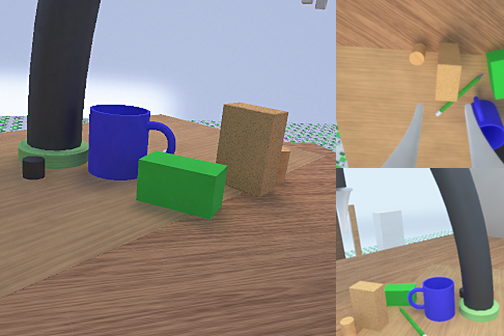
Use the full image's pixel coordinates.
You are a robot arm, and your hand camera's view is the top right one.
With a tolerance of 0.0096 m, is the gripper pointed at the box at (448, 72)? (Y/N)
N
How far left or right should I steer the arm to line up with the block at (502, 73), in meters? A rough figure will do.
Right by 0.10 m
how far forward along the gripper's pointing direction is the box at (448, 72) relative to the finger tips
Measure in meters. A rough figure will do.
0.11 m
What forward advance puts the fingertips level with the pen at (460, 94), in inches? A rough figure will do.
8 in
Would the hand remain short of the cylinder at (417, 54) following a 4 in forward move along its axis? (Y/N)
Y
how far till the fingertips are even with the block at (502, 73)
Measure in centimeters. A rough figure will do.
16 cm
